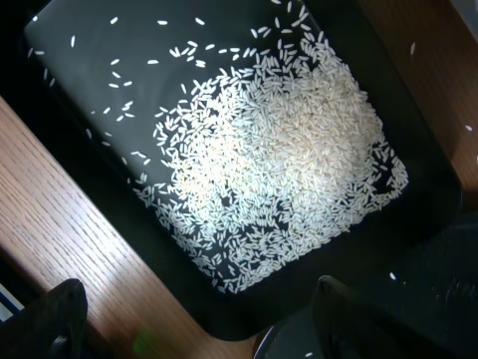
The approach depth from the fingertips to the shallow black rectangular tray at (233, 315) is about 4.2 inches.
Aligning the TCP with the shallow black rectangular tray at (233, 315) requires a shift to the right.
